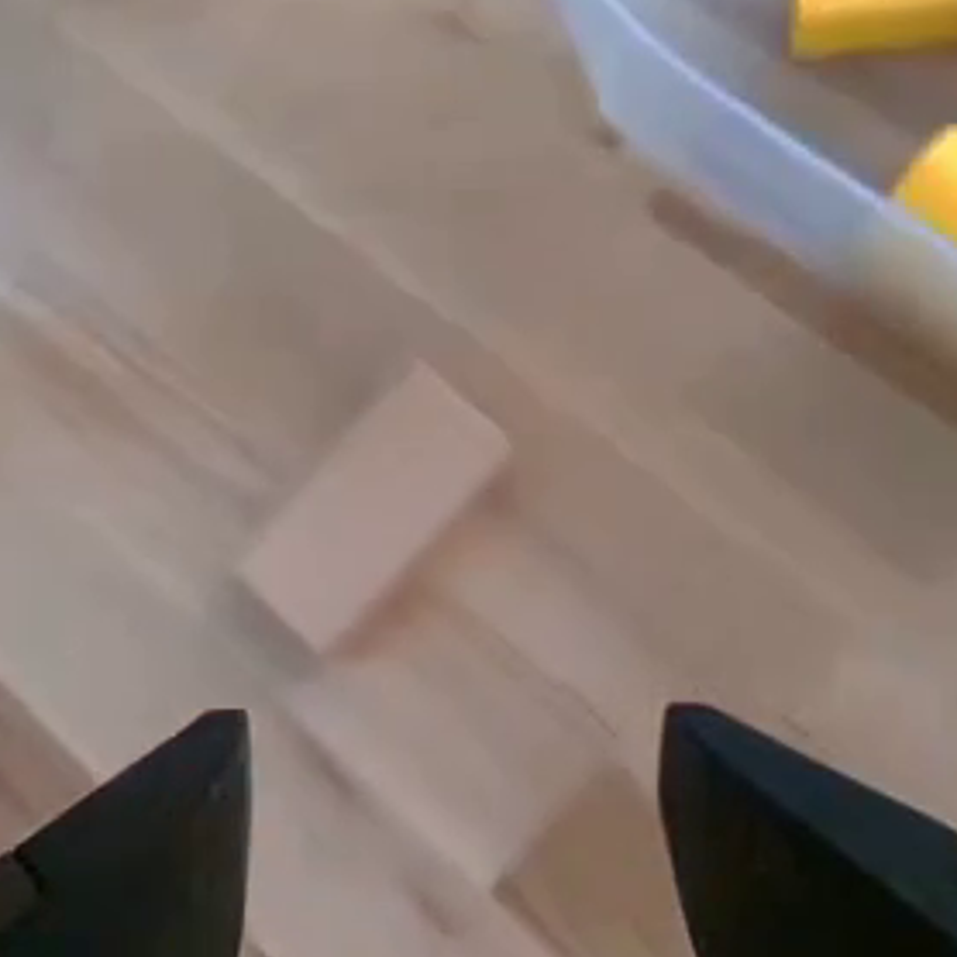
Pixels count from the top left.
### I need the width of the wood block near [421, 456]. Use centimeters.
3.0cm

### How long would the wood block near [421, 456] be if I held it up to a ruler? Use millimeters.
61mm

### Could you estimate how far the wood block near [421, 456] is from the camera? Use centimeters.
23.9cm

